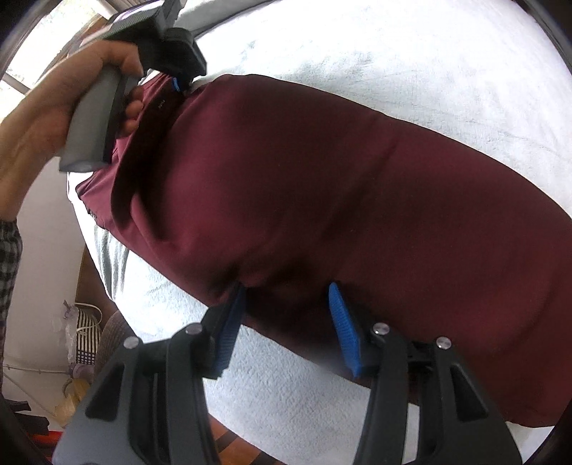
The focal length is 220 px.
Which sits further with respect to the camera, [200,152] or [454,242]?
[200,152]

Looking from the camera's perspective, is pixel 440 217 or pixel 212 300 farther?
pixel 212 300

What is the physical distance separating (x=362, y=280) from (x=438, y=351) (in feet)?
0.21

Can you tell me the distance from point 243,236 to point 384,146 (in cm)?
11.6

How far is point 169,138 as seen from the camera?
196 mm

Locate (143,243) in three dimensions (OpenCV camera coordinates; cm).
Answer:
(-13.9, 0.6, 18.0)

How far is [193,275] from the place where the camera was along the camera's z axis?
5.85 inches

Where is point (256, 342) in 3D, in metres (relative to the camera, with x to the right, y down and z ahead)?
(-0.020, 0.074, 0.140)

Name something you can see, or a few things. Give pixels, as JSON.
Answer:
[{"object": "pale bedsheet", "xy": [429, 64]}, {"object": "striped bag", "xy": [84, 333]}]

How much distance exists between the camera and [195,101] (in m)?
0.19

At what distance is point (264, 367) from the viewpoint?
0.13 metres

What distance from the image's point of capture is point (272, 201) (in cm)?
14.4

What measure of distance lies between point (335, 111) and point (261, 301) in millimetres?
151

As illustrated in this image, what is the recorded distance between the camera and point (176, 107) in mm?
203

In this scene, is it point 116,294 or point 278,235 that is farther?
point 116,294

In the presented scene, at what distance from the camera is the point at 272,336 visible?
0.13 m

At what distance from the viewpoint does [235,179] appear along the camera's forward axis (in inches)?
6.10

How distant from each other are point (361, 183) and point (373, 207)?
0.02m
